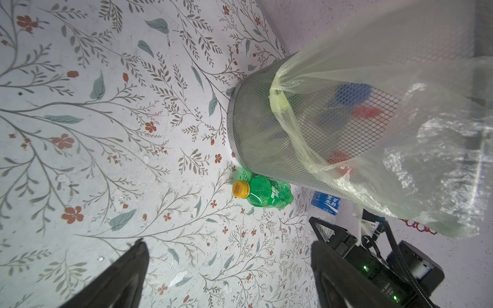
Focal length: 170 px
Distance from the claw tips to the yellow cap at x=240, y=185 is estimated at 216 mm.
